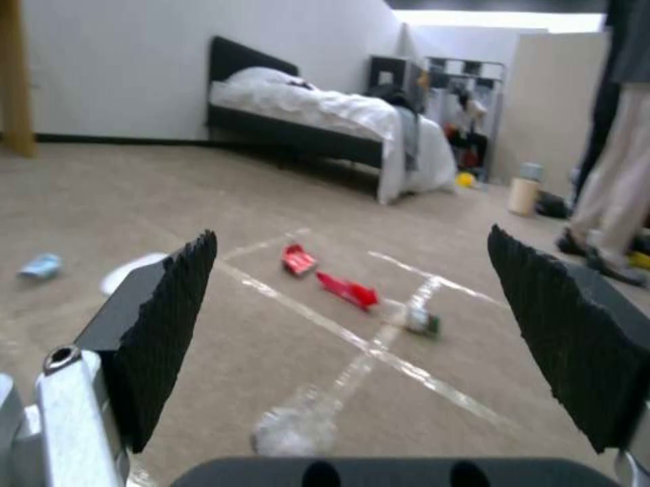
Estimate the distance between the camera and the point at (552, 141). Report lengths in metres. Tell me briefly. The point at (552, 141) is at a depth of 5.05 m.
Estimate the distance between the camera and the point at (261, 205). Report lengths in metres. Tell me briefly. The point at (261, 205) is at a depth of 1.84 m.
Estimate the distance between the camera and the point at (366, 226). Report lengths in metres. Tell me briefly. The point at (366, 226) is at a depth of 1.81 m.
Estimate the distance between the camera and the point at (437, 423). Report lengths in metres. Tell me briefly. The point at (437, 423) is at a depth of 0.66 m.
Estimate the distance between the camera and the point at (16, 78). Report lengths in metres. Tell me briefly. The point at (16, 78) is at a depth of 1.81 m.
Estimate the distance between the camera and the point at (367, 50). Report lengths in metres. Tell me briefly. The point at (367, 50) is at a depth of 5.91 m.
